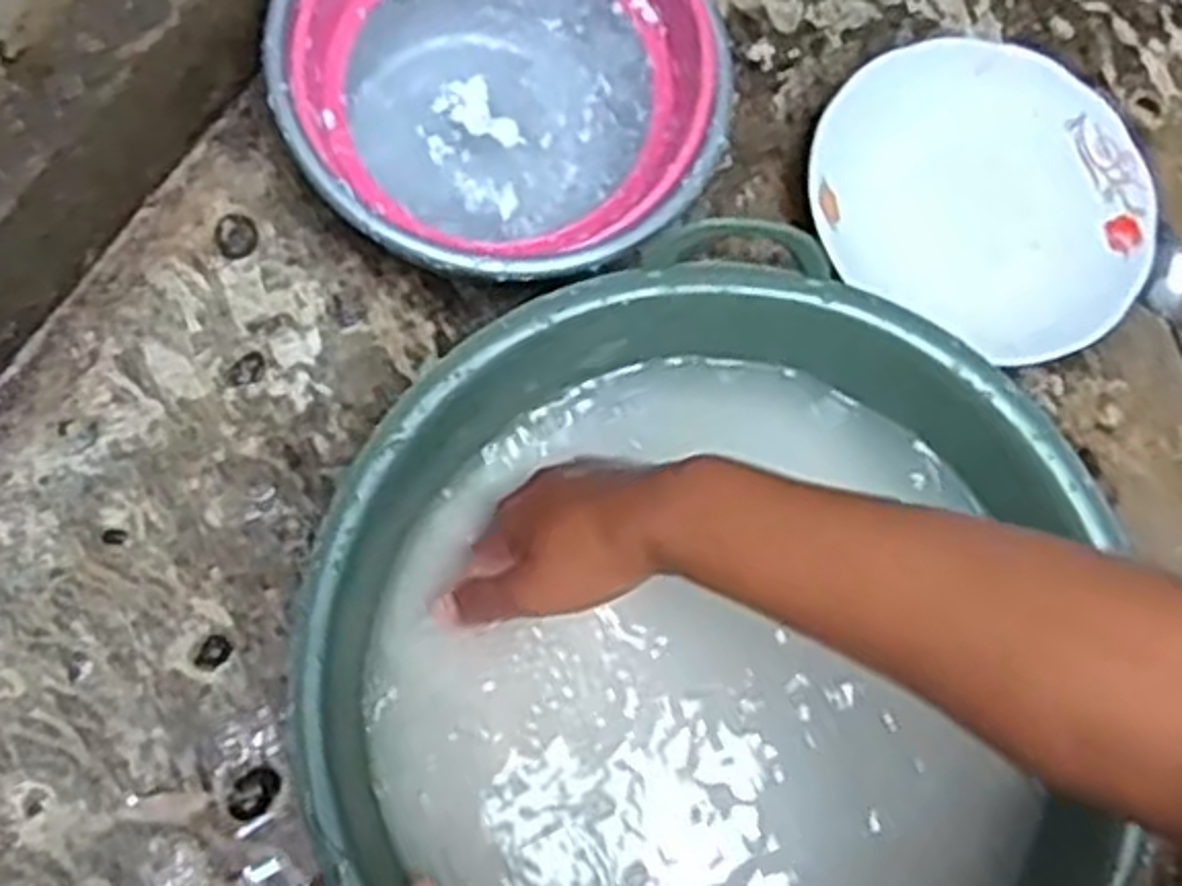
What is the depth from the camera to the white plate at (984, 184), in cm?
72.4
